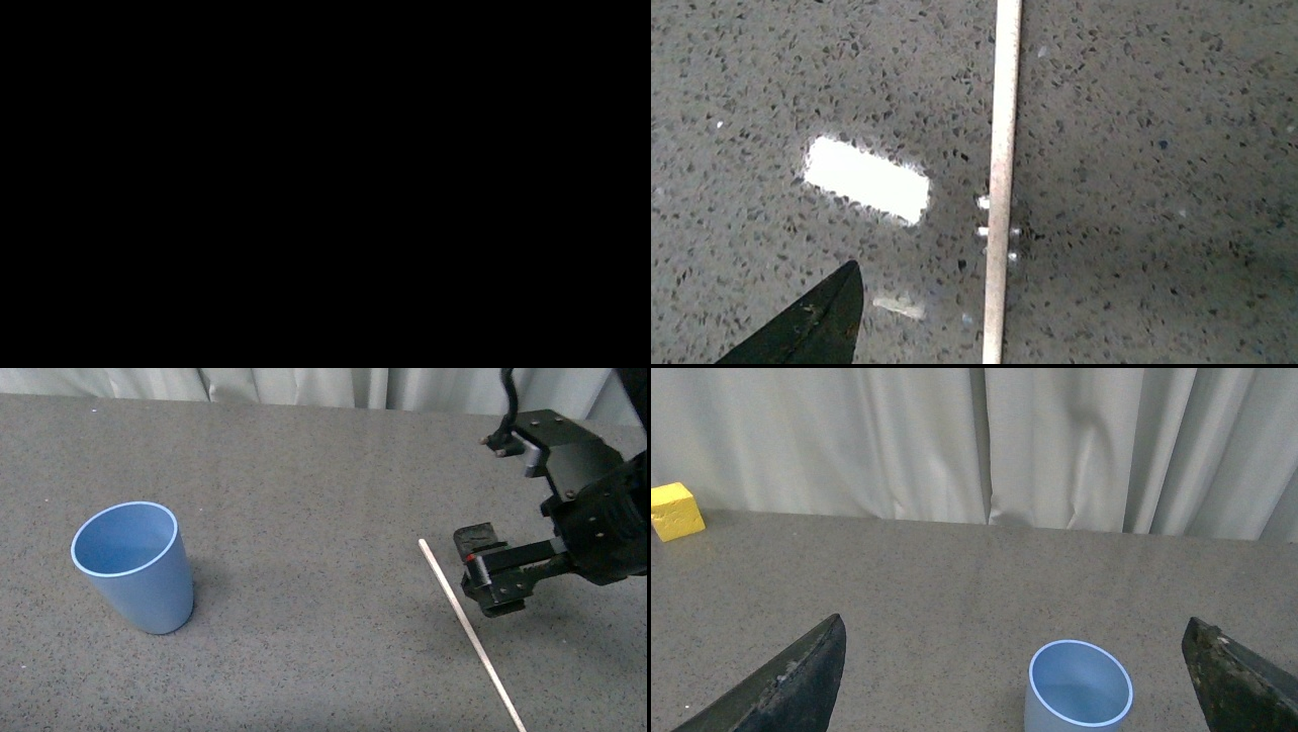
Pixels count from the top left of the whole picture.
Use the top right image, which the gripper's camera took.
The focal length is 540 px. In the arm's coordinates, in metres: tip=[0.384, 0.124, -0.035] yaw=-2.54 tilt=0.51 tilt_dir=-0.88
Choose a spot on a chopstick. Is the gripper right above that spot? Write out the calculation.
Chopstick: pixel (1003, 123)
Where the gripper would land: (1064, 226)
Error right in the image ≈ -0.018 m
Error up in the image ≈ 0.030 m
Image right, in the arm's axes = (cos(yaw), sin(yaw)) = (cos(-2.54), sin(-2.54)) = (-0.824, -0.566)
Image up, in the arm's axes = (-sin(yaw), cos(yaw)) = (0.566, -0.824)
Move = error right × image right + error up × image up = -0.018 × (-0.824, -0.566) + 0.030 × (0.566, -0.824) = (0.032, -0.015) m
Goal = tip + move = (0.384, 0.124) + (0.032, -0.015) = (0.416, 0.109) m
Distance to move = √(0.032² + (-0.015)²) = 0.035 m
Lined up (within 0.02 m)? 0.035 ≥ 0.02, so no
